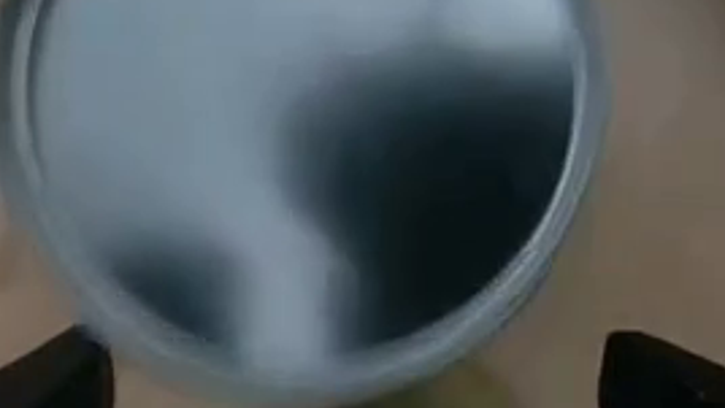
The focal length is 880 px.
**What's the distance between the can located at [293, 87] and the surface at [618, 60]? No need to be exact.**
about 4 inches

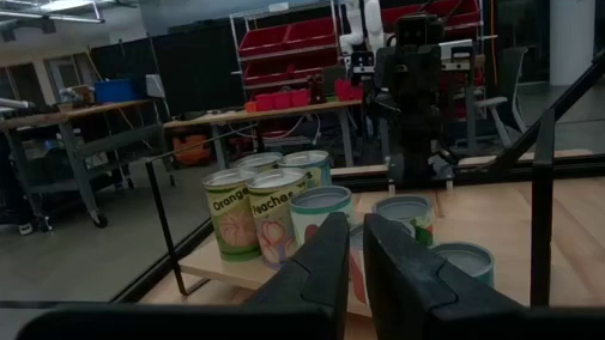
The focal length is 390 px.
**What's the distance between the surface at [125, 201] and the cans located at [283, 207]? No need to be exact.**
about 163 inches

